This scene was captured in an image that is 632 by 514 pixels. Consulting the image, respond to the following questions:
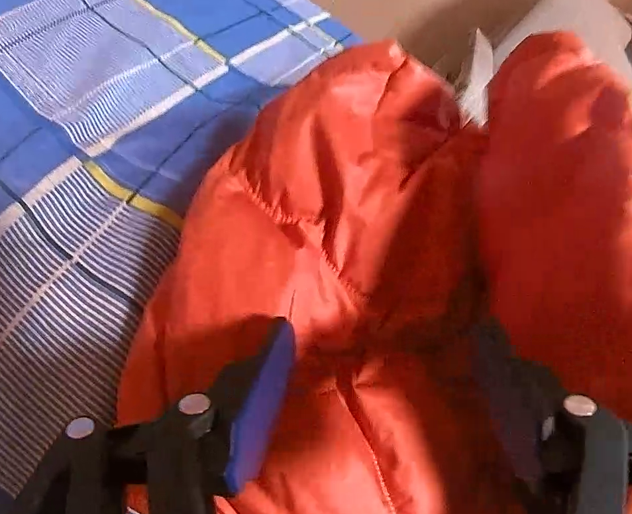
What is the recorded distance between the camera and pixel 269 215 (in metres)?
0.143

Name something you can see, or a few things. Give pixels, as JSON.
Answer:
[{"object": "blue checked sheet", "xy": [19, 62]}, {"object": "orange quilted puffer jacket", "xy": [397, 260]}]

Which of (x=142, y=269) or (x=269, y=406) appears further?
(x=142, y=269)

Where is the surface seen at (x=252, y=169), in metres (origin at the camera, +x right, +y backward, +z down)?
(-0.024, -0.148, -0.032)

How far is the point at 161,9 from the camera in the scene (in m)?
0.280

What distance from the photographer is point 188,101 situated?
0.250 metres

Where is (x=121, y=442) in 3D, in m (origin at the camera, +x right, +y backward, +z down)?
(-0.042, -0.073, 0.039)

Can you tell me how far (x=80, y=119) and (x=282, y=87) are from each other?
16.5cm

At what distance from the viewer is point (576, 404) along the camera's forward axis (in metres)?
0.066

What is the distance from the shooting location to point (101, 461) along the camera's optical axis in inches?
2.45

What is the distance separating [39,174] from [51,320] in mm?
76

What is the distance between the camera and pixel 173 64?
10.21 inches

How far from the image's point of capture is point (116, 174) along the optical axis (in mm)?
197

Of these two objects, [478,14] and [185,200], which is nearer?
[185,200]

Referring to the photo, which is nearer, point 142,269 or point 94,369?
point 94,369

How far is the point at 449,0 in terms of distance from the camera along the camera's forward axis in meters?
1.096

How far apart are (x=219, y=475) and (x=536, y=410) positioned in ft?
0.202

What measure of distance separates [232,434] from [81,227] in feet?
0.483
